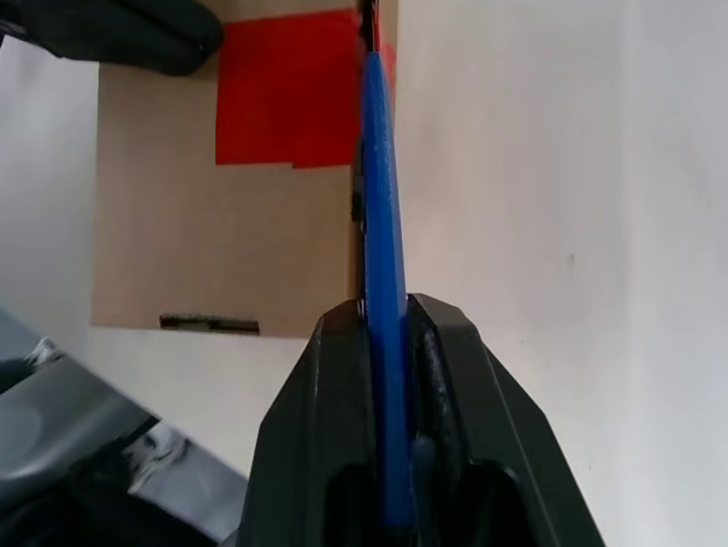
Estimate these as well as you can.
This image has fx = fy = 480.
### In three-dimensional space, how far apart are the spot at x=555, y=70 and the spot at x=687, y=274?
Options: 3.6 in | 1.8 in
3.6 in

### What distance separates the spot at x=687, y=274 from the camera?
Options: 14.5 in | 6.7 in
6.7 in

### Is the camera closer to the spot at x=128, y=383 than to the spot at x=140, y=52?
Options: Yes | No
No

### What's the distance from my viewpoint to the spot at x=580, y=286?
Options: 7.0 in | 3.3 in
7.0 in

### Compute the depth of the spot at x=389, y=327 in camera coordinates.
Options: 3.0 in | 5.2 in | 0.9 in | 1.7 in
3.0 in

